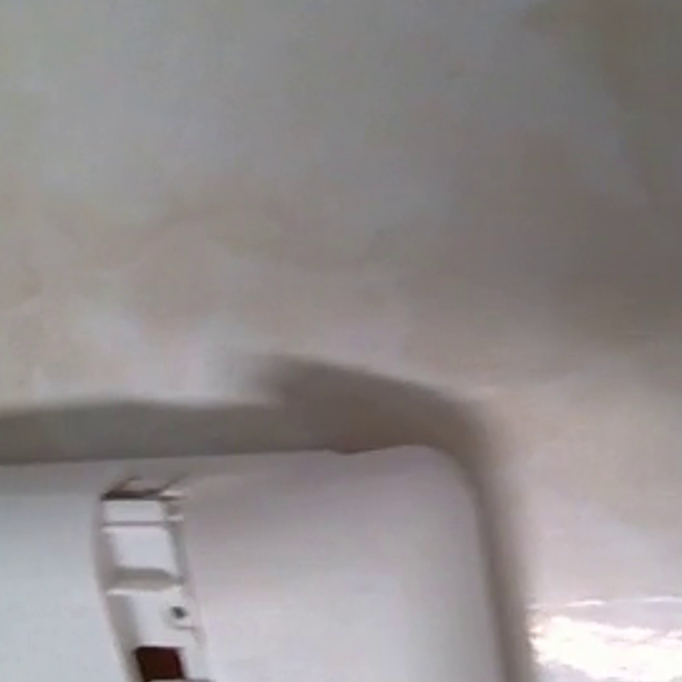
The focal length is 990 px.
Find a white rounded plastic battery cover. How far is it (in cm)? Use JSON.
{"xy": [341, 585], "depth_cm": 12.7}
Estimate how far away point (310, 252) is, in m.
0.127
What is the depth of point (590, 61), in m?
0.109
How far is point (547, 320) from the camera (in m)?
0.120
